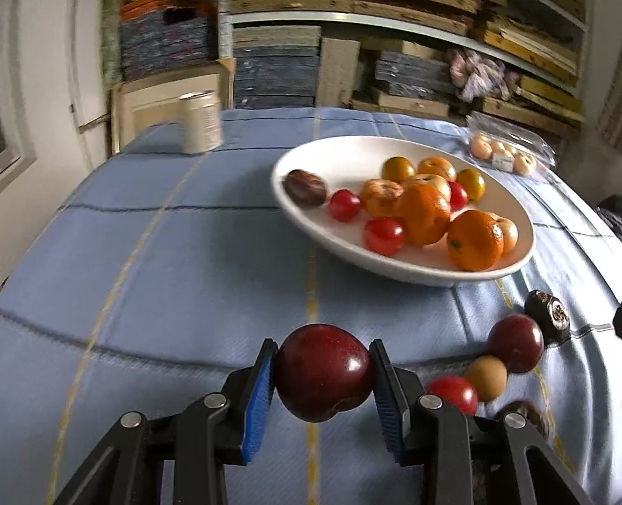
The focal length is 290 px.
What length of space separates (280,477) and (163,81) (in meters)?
1.49

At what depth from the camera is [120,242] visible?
23.3 centimetres

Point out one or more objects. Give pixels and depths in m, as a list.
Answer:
- white bowl [323,151]: 0.319 m
- tin can [201,121]: 0.355 m
- tomato [455,394]: 0.115 m
- dark red plum [323,372]: 0.095 m
- tan fruit [487,378]: 0.125 m

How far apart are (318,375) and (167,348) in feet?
0.38

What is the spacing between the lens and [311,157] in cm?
30.7

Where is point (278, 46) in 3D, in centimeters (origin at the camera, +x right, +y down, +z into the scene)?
(-15.9, -93.8, 106.4)

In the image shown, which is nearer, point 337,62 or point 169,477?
point 169,477

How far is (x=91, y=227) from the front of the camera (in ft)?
0.81

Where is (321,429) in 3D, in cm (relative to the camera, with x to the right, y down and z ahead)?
(0.5, 9.0, 12.7)

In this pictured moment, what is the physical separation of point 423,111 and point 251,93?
2.670 feet

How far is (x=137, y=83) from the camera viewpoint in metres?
1.05

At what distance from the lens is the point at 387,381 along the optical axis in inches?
3.42

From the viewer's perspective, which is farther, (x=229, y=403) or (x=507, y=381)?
(x=507, y=381)

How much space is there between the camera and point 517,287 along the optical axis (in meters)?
0.20

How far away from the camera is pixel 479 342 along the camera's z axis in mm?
166

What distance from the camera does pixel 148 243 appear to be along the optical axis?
234 millimetres

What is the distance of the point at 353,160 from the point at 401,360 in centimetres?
24.6

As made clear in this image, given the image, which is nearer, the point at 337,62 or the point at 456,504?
the point at 456,504
